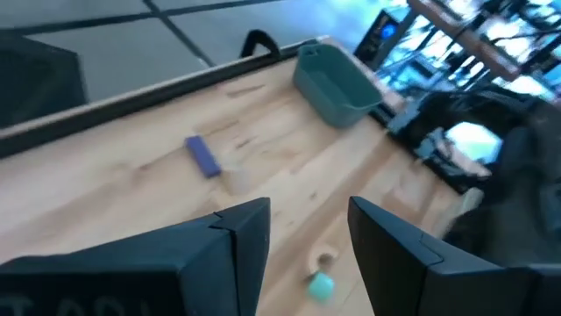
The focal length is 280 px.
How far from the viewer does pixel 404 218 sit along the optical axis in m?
0.570

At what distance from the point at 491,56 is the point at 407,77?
116.8cm

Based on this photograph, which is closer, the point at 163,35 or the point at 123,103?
the point at 123,103

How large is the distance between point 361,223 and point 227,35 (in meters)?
2.317

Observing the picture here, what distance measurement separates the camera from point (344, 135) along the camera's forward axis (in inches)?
25.52

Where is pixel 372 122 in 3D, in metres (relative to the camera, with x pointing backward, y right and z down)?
(-0.719, 0.225, -0.097)

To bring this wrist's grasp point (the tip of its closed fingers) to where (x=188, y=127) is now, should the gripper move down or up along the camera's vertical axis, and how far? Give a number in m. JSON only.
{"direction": "up", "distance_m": 0.077}

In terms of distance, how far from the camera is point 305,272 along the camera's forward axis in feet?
1.398

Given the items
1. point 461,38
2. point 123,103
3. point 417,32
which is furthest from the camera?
point 417,32

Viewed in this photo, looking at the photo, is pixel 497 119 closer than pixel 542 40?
Yes

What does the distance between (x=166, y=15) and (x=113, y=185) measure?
79.80 inches

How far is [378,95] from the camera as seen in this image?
2.148 ft

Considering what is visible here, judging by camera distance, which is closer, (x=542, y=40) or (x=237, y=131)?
(x=237, y=131)

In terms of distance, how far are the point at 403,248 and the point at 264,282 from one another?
36.6 cm

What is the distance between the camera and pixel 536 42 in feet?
5.398

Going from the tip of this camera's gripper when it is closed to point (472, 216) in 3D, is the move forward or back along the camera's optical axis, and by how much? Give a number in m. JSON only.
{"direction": "forward", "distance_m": 0.127}

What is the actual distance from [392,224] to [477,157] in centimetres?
88.4

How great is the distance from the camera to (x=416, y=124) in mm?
685

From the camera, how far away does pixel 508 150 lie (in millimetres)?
280

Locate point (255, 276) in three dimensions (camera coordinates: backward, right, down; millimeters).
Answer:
(-78, -8, 32)

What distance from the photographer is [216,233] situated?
0.210 ft

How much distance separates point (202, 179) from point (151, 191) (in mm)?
76

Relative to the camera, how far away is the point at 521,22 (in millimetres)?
1737

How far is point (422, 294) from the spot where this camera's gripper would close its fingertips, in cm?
5.5

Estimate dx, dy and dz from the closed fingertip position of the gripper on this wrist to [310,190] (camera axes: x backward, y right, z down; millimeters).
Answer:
(-411, 40, 34)

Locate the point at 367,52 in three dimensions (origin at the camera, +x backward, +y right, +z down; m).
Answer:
(-2.587, 0.771, -0.991)

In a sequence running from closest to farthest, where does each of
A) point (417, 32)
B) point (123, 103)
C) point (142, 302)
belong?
point (142, 302)
point (123, 103)
point (417, 32)
